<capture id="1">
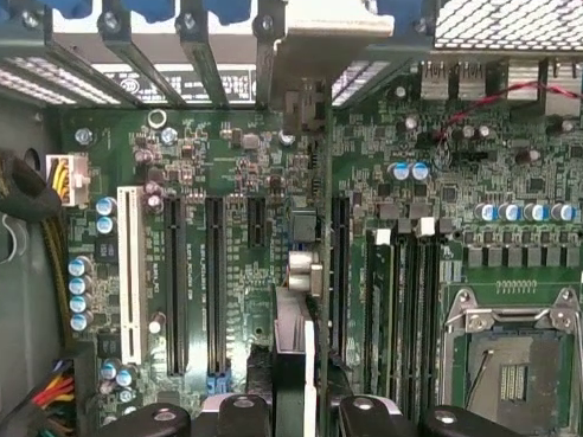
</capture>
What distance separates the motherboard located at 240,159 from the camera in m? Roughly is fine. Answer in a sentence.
The distance between the lens and the motherboard located at 240,159 is 0.23 metres.
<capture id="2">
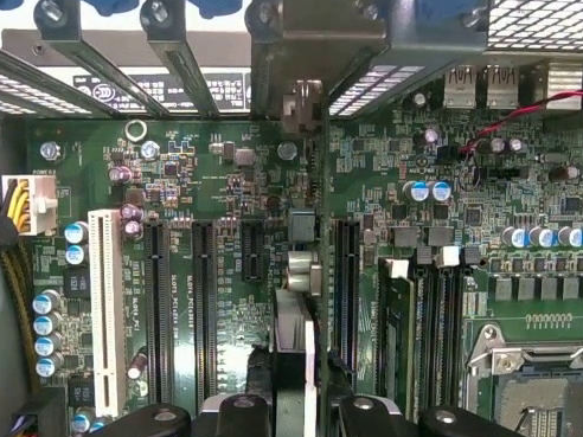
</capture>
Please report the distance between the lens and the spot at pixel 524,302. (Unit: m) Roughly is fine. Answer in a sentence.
From where the picture was taken, the spot at pixel 524,302 is about 0.22 metres away.
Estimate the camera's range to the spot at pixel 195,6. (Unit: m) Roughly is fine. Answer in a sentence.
The spot at pixel 195,6 lies at roughly 0.09 metres from the camera.
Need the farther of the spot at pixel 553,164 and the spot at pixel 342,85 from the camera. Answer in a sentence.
Ranking the spot at pixel 553,164 and the spot at pixel 342,85 by depth, the farther comes out as the spot at pixel 553,164.
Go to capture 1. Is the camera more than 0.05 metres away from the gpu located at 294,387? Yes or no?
Yes
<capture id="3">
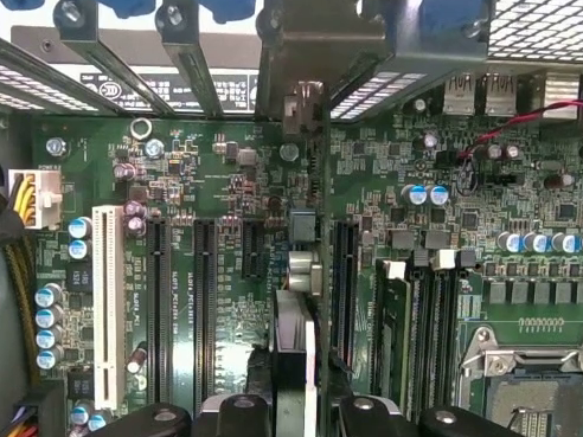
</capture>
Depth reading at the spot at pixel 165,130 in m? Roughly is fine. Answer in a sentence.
The spot at pixel 165,130 has a depth from the camera of 0.20 metres.
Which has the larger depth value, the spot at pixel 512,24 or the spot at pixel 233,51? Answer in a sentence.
Comparing the spot at pixel 512,24 with the spot at pixel 233,51, the object at greater depth is the spot at pixel 233,51.
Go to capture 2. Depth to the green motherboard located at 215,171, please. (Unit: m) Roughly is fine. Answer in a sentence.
The green motherboard located at 215,171 appears at a camera distance of 0.20 metres.
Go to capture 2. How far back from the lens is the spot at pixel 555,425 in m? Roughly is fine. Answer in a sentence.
The camera depth at the spot at pixel 555,425 is 0.22 metres.
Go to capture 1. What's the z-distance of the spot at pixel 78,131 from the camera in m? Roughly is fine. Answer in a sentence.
In camera coordinates, the spot at pixel 78,131 has a depth of 0.22 metres.
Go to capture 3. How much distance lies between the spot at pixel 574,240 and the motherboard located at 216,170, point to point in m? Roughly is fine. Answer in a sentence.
The Euclidean distance from the spot at pixel 574,240 to the motherboard located at 216,170 measures 0.16 metres.
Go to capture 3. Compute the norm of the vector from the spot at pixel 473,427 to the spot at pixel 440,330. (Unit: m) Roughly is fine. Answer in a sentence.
The direct distance between the spot at pixel 473,427 and the spot at pixel 440,330 works out to 0.12 metres.
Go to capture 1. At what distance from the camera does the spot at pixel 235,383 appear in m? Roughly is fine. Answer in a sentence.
Looking through the camera, the spot at pixel 235,383 is about 0.24 metres away.
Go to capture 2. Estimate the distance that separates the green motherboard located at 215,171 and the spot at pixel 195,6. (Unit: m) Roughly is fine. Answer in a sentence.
The distance of the green motherboard located at 215,171 from the spot at pixel 195,6 is about 0.12 metres.
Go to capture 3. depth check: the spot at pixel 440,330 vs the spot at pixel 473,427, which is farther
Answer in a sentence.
In terms of distance to the camera, between the spot at pixel 440,330 and the spot at pixel 473,427 the larger belongs to the spot at pixel 440,330.
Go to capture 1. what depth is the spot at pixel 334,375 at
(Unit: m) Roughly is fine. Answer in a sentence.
The camera depth at the spot at pixel 334,375 is 0.13 metres.
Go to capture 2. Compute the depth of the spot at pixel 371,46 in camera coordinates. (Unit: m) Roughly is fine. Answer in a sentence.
Measured from the camera, the spot at pixel 371,46 is 0.10 metres away.
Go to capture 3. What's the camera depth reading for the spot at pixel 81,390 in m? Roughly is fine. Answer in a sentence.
Looking through the camera, the spot at pixel 81,390 is about 0.20 metres away.
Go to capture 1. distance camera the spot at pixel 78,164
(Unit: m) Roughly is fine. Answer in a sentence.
In camera coordinates, the spot at pixel 78,164 has a depth of 0.21 metres.
